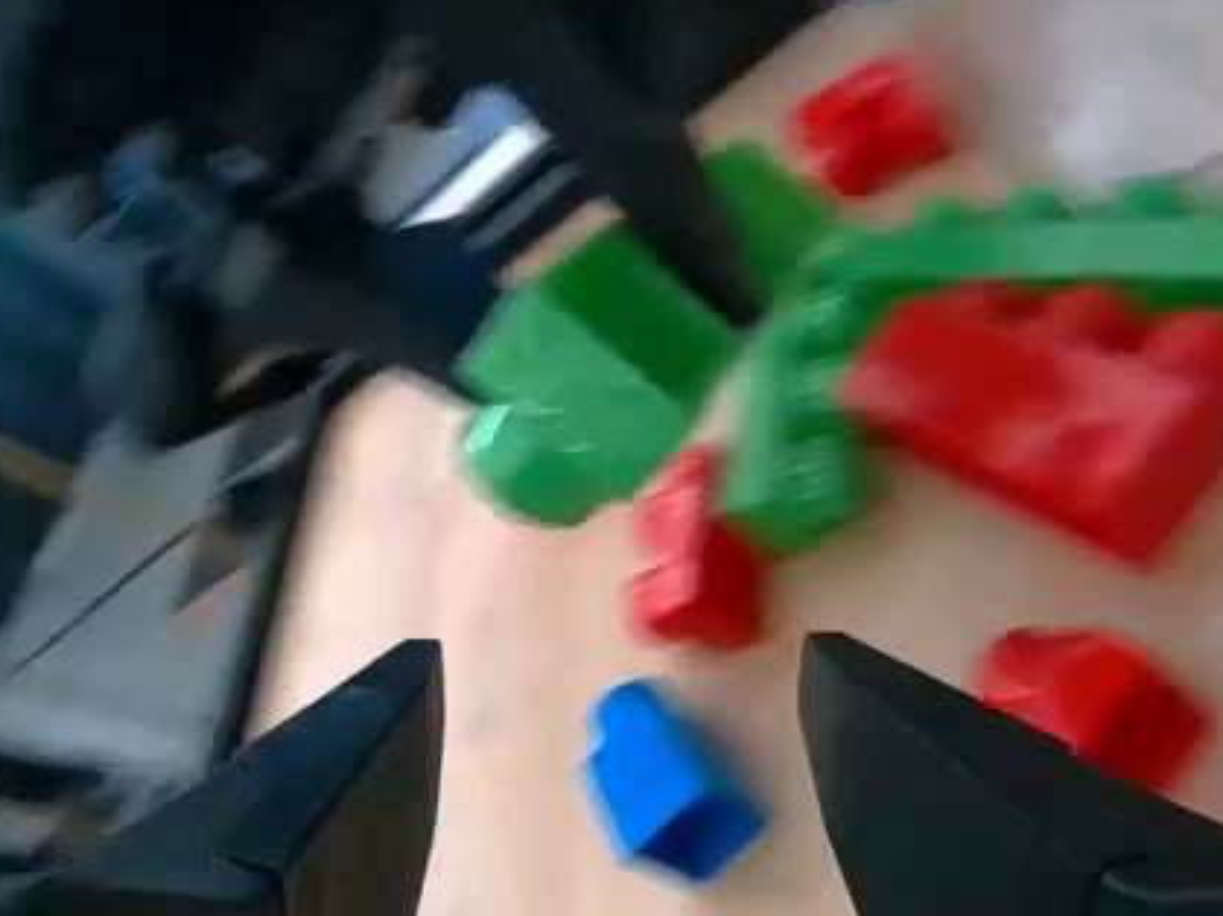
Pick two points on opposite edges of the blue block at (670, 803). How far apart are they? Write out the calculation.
Real size ~ 5.9 cm
Edges: (599, 707), (717, 867)
Size in the image = sqrt((717 - 599)**2 + (867 - 707)**2) = 199 px
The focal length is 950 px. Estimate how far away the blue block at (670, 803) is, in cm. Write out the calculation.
Depth = focal length * real size / size in the image = 950 * 5.9 / 199 = 28.2 cm
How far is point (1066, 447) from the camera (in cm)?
22.2
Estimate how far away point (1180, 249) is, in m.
0.225
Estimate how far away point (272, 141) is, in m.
0.176
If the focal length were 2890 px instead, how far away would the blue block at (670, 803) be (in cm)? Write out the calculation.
Depth = focal length * real size / size in the image = 2890 * 5.9 / 199 = 85.7 cm
